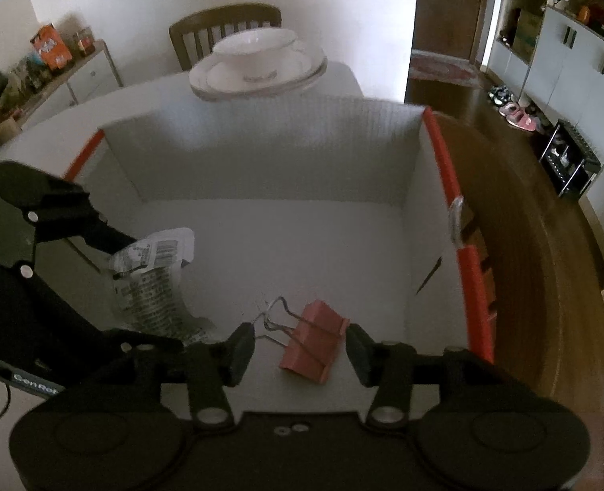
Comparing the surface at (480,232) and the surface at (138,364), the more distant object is the surface at (480,232).
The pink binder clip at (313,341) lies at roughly 7.4 inches from the camera.
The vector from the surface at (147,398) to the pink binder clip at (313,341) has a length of 5.6 inches.
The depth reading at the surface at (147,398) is 2.2 inches.
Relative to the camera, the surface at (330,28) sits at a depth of 36.0 inches.
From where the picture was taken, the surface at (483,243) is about 11.6 inches away.
